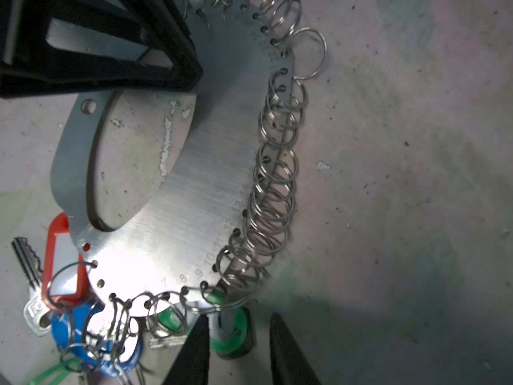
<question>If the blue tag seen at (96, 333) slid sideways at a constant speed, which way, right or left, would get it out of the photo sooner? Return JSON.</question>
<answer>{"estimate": "left"}</answer>
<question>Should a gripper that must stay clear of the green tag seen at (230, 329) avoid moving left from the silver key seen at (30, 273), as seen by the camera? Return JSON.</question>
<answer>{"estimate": "no"}</answer>
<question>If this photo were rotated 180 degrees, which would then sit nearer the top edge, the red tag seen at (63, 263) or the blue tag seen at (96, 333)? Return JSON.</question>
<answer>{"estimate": "the blue tag"}</answer>
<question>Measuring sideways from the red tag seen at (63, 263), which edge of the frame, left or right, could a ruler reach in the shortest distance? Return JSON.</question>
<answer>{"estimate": "left"}</answer>
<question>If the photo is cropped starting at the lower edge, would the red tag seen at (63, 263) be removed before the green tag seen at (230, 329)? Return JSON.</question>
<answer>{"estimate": "no"}</answer>
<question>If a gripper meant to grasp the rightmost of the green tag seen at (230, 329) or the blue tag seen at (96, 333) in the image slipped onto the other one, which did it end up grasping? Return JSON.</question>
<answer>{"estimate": "the blue tag"}</answer>
